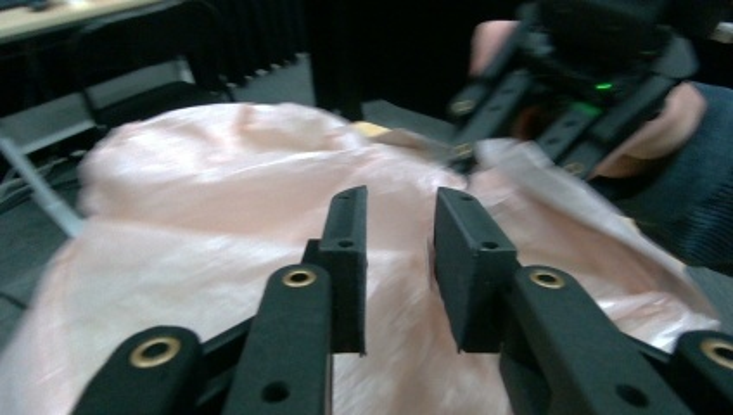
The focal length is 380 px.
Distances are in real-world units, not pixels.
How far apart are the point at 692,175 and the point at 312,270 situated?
0.818 feet

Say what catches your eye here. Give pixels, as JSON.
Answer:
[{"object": "bag", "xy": [191, 208]}]

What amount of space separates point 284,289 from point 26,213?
210.8cm

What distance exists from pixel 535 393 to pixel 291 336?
1.67 inches

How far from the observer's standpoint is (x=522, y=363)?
0.226ft

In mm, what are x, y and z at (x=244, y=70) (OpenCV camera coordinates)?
(-772, -872, 2364)

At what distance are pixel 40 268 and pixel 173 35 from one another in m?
0.99

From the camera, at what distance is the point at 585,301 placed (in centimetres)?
6.5

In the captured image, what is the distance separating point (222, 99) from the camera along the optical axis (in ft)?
4.34

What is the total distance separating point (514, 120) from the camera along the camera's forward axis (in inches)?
7.19

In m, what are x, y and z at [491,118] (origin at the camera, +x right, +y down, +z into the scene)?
(0.058, -0.041, 0.173)

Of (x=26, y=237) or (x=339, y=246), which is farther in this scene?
(x=26, y=237)

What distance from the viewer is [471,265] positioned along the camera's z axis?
0.250 feet

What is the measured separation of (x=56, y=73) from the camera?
1.59 meters

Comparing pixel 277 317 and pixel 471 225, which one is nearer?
pixel 277 317

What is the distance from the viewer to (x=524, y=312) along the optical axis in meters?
0.07

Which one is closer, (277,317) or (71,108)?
(277,317)

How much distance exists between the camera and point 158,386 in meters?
0.05
